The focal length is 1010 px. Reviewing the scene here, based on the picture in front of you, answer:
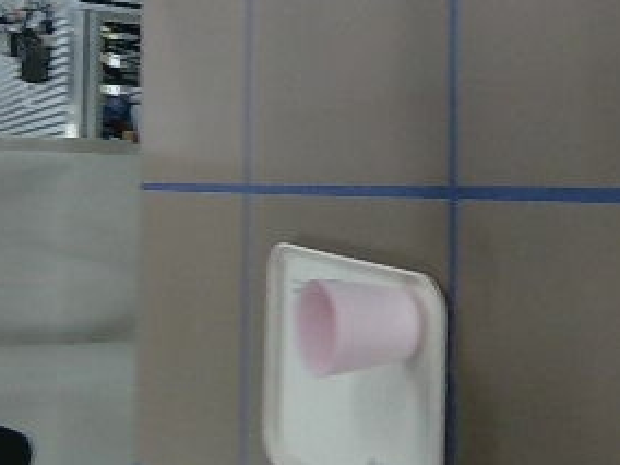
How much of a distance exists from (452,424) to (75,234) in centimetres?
137.3

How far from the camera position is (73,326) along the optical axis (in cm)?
203.3

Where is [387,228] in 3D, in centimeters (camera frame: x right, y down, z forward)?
(6.6, -0.4, 85.8)

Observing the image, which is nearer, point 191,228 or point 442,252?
point 442,252

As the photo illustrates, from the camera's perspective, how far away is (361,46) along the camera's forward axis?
0.899 metres

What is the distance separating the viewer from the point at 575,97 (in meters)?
0.644

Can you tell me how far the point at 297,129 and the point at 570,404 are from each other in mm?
455

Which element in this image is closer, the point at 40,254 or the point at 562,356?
the point at 562,356

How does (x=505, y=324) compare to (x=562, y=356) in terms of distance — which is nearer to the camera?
(x=562, y=356)

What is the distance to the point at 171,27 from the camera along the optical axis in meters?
1.367

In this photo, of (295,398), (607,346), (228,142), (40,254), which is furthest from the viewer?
(40,254)

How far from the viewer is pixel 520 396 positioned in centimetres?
70.1

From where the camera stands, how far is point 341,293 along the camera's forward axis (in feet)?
2.542

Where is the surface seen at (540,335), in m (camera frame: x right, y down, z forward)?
(0.154, 0.068, 0.680)

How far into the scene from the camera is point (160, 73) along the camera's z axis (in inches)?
55.65

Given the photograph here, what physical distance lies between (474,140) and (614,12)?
0.163m

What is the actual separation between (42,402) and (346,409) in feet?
4.064

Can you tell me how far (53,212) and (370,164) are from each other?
1239 millimetres

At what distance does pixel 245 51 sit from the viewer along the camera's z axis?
113.8 cm

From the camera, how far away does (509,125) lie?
706 mm

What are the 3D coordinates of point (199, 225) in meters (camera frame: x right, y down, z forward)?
(-0.137, -0.009, 1.264)

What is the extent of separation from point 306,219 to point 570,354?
0.392 m

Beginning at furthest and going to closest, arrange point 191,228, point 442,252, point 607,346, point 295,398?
1. point 191,228
2. point 295,398
3. point 442,252
4. point 607,346
